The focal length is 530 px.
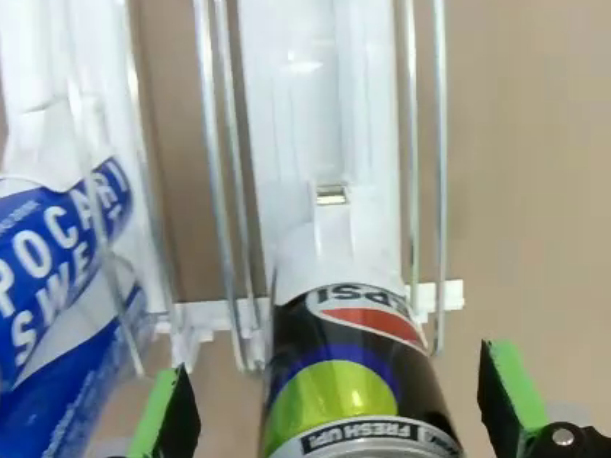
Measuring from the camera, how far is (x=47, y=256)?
5.78 inches

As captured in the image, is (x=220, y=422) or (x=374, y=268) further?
(x=220, y=422)

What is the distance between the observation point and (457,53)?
8.69 inches

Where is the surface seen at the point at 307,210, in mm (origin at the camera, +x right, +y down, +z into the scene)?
(1, -8, 238)

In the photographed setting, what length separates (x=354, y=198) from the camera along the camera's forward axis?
23.7 cm

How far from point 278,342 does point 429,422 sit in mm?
62

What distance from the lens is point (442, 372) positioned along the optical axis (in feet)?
0.929

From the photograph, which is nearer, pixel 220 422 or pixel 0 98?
pixel 0 98

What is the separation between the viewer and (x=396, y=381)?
138mm

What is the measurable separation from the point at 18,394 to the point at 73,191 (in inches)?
2.89

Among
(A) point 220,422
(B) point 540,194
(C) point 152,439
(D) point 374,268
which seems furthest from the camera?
(A) point 220,422

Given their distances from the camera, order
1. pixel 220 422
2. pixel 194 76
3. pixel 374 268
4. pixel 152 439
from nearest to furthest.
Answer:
1. pixel 152 439
2. pixel 374 268
3. pixel 194 76
4. pixel 220 422

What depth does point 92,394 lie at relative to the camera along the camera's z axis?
0.582ft

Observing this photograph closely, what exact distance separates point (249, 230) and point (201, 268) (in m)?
0.032

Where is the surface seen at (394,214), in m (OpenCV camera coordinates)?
(0.041, -0.007, 0.242)

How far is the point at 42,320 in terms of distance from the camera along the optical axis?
141 mm

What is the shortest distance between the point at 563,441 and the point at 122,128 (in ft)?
0.679

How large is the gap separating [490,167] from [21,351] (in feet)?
0.688

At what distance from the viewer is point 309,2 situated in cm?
20.7

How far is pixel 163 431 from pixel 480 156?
0.615 ft

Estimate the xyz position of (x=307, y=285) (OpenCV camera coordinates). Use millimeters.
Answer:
(1, 20, 186)

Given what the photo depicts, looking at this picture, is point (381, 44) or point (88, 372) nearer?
point (88, 372)

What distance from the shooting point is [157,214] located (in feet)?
0.795
